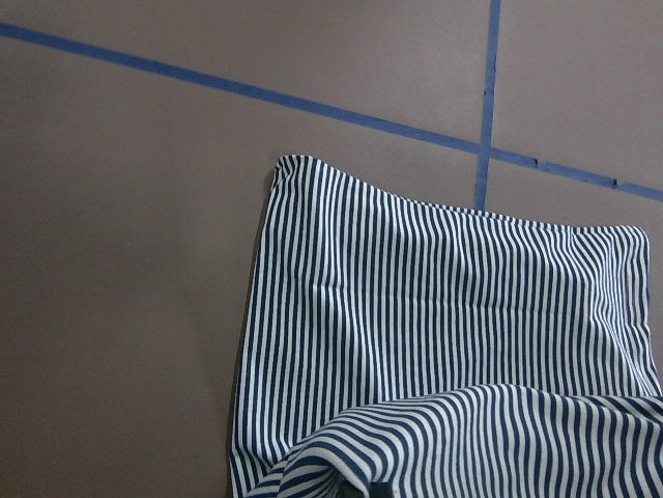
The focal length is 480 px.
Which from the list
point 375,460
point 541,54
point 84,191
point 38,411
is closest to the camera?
point 375,460

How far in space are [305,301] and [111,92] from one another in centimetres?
21.1

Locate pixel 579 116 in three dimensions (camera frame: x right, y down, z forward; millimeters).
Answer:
(223, -122, 434)

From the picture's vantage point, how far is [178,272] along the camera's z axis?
1.121 feet

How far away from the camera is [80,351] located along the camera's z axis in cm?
32.0

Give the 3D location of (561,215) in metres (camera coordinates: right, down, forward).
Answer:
(0.196, -0.031, 0.410)

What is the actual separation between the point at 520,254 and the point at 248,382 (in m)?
0.23

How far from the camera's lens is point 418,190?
1.277 ft

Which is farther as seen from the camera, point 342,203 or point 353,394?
point 342,203

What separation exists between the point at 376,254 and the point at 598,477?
7.66 inches

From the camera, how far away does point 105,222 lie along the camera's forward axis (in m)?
0.34

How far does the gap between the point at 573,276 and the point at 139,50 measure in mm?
384

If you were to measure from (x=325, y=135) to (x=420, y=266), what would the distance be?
12.7 cm

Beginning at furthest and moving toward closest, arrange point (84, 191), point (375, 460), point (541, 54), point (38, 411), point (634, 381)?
point (541, 54) → point (634, 381) → point (84, 191) → point (38, 411) → point (375, 460)

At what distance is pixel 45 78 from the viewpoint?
35.1 cm

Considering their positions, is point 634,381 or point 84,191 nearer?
point 84,191

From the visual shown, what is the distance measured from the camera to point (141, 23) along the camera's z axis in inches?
14.69

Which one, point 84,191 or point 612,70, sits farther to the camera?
point 612,70

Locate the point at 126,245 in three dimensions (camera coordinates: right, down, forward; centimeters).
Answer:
(-14.4, -0.5, 33.9)

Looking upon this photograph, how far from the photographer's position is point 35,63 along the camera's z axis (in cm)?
35.1

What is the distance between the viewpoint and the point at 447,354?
1.187 ft

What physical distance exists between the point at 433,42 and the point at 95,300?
343 mm

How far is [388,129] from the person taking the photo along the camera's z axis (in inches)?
15.56
